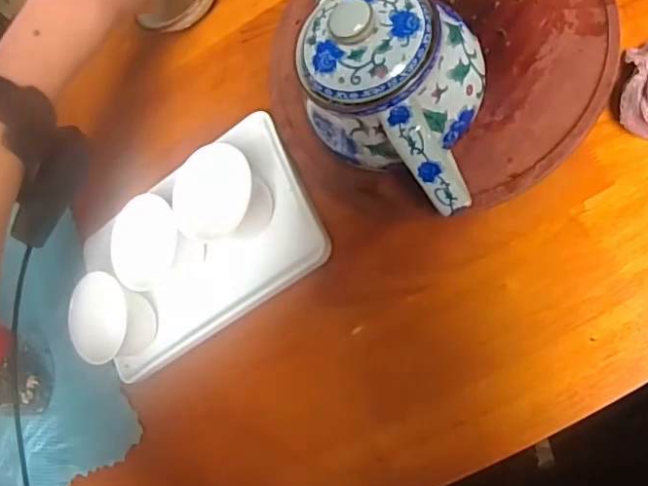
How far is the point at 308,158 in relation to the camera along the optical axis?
404 mm

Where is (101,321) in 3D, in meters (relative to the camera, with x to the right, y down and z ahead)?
(-0.158, 0.056, 0.396)

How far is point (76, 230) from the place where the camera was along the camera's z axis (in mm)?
519

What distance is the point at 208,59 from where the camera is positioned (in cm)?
48.9

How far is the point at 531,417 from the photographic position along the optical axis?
32.9 cm

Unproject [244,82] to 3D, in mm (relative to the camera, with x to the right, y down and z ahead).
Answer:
(-68, -124, 471)

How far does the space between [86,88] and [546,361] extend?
476mm

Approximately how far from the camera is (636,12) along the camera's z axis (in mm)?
341

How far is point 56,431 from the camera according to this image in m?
0.481

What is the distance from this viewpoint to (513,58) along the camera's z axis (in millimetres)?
359

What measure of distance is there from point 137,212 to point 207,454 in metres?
0.173

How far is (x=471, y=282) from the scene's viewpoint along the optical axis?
36.0cm

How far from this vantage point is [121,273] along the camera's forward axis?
1.326ft

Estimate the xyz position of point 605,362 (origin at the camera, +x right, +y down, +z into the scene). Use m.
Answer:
(0.158, 0.074, 0.317)
